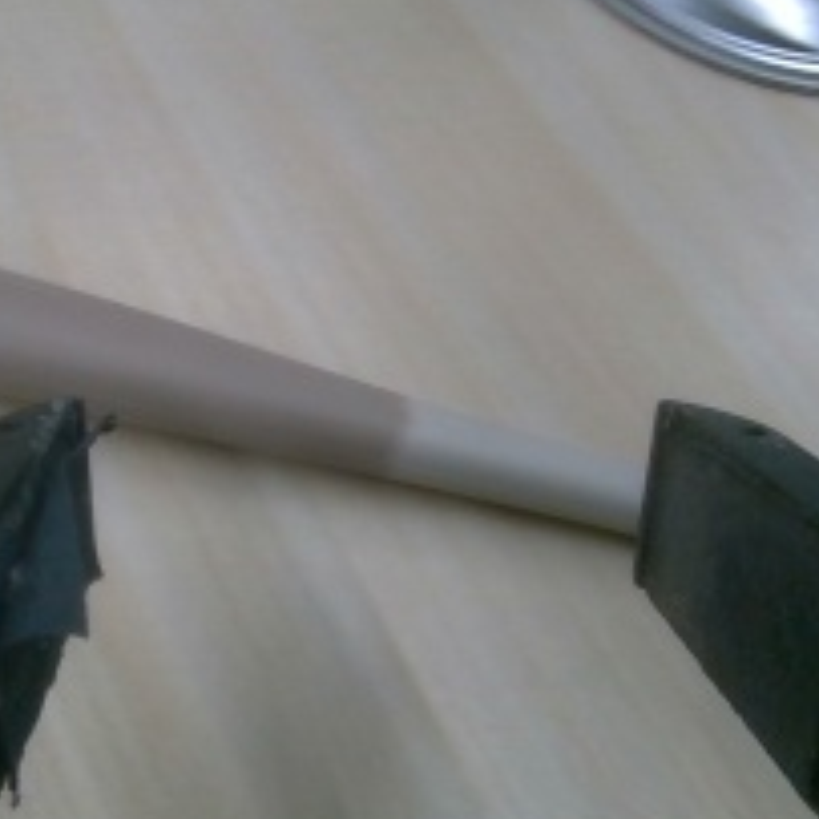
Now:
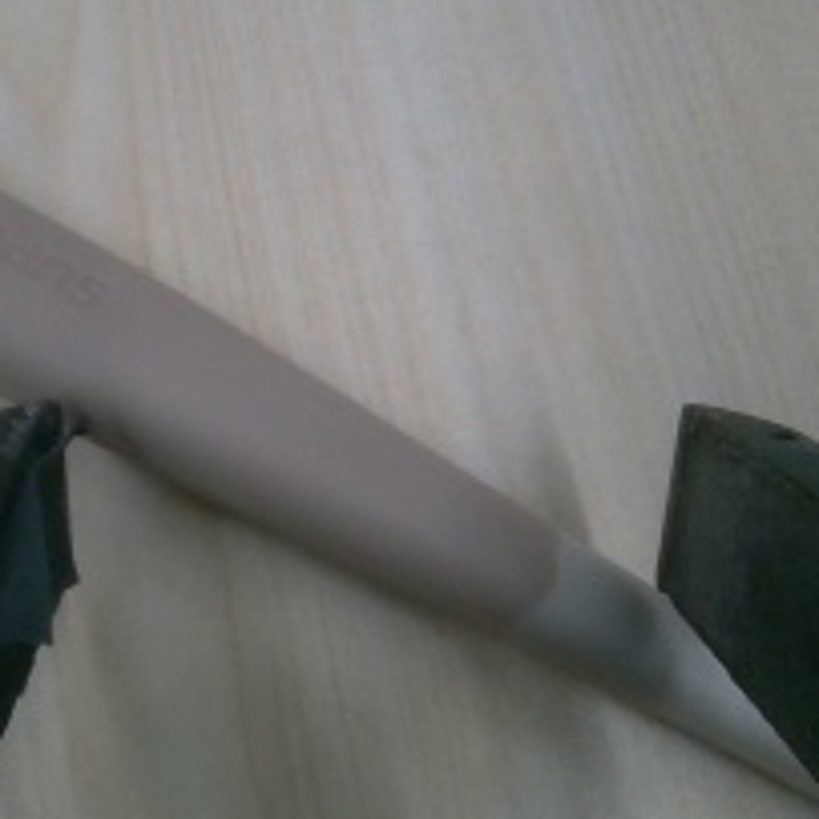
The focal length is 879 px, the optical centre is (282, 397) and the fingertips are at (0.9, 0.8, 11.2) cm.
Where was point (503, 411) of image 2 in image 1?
[347, 344]
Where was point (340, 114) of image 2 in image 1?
[182, 183]
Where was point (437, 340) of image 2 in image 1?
[293, 310]
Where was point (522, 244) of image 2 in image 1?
[329, 239]
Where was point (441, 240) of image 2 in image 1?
[272, 246]
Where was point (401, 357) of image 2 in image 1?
[268, 324]
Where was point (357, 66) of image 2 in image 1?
[185, 152]
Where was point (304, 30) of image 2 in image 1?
[142, 135]
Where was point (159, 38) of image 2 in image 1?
[40, 156]
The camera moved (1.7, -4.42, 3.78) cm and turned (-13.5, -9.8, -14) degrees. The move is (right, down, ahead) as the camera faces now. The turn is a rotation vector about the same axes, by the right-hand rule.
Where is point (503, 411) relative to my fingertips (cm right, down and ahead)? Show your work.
Same point in image 1: (347, 344)
Lens distortion: small
Corrected for the turn = (347, 344) rotated by (13.5, 9.8, 14) degrees = (545, 164)
Shift in y = 164 - 411 = -247 px
Pixels from centre = 164 - 397 = -233 px
Depth = (focal length * move down - pixels from centre * move ahead) / shift = (879 * (-4.42) - (-233) * 3.78) / (-247) = (-3885.18 - (-880.74)) / (-247) = -3004.44 / (-247) = 12.2 cm
Right of the camera = (x - centre x) * depth / focal length = (503 - 282) * 12.2 / 879 = 3.1 cm
Down from the camera = (y - centre y) * depth / focal length = (411 - 397) * 12.2 / 879 = 0.2 cm
From the fingertips = (right, down, depth) - fingertips = (3.1, 0.2, 12.2) - (0.9, 0.8, 11.2) = (2.2, -0.6, 1.0) cm
Between the fingers? maybe
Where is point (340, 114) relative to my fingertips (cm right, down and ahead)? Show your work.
Same point in image 1: (182, 183)
Lens distortion: small
Corrected for the turn = (182, 183) rotated by (13.5, 9.8, 14) degrees = (417, -54)
Shift in y = -54 - 114 = -168 px
Pixels from centre = -54 - 397 = -451 px
Depth = (focal length * move down - pixels from centre * move ahead) / shift = (879 * (-4.42) - (-451) * 3.78) / (-168) = (-3885.18 - (-1704.78)) / (-168) = -2180.4 / (-168) = 13.0 cm
Right of the camera = (x - centre x) * depth / focal length = (340 - 282) * 13.0 / 879 = 0.9 cm
Down from the camera = (y - centre y) * depth / focal length = (114 - 397) * 13.0 / 879 = -4.2 cm
From the fingertips = (right, down, depth) - fingertips = (0.9, -4.2, 13.0) - (0.9, 0.8, 11.2) = (0.0, -5.0, 1.8) cm
Between the fingers? no
